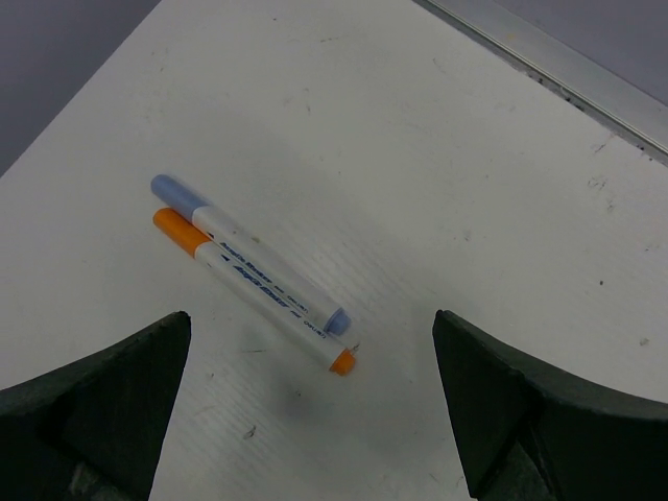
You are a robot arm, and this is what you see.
1. Which one is more in the foreground, the surface at (126, 257) or the surface at (532, 294)?
The surface at (532, 294).
2. Which one is more in the foreground, the surface at (58, 86) or the surface at (476, 198)?
The surface at (476, 198).
3. In three-dimensional space, how far apart are the surface at (532, 294) and the surface at (116, 323) in cm?
21 centimeters.
